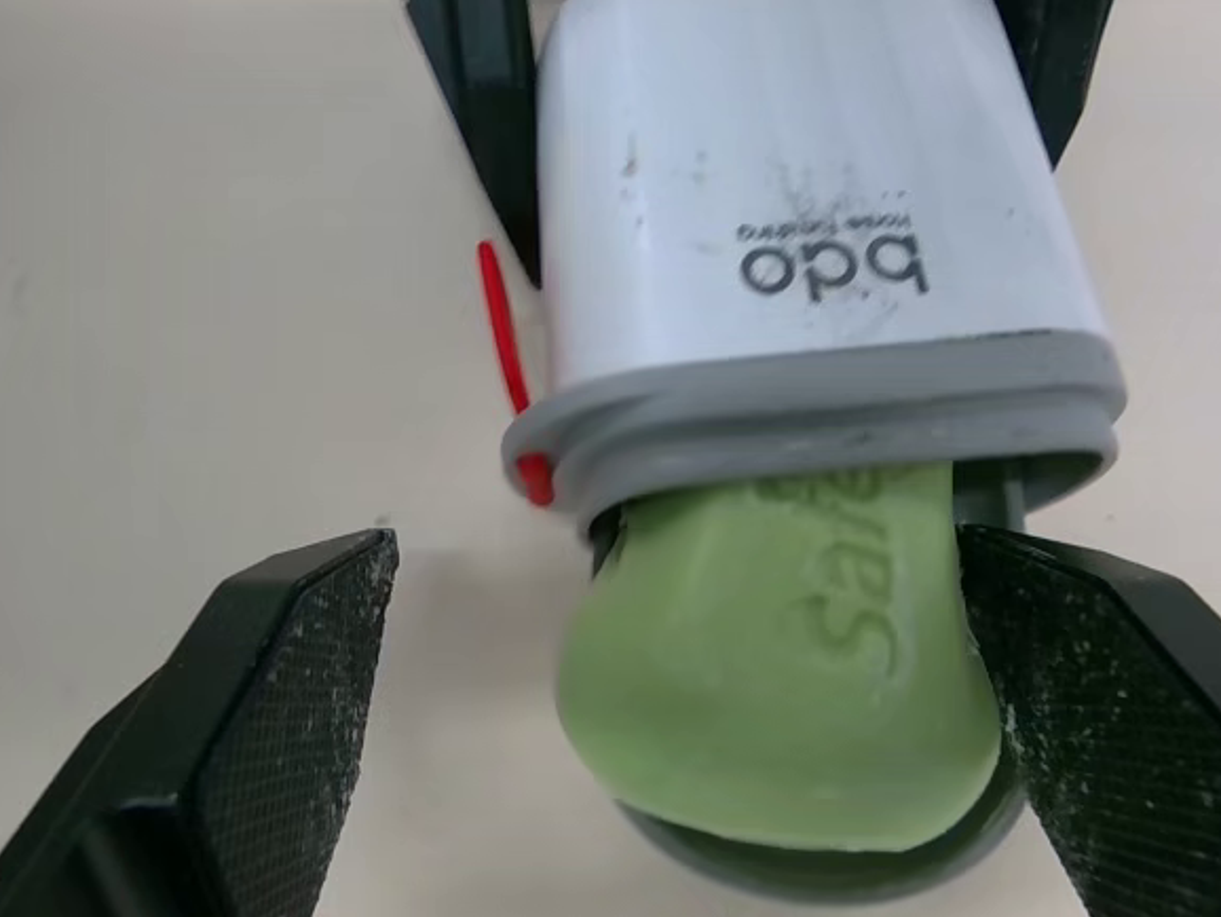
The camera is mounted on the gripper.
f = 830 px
Compared to 2cm, is the likely slippery soap wider? Write 1 for yes and 0 for no.
=> 1
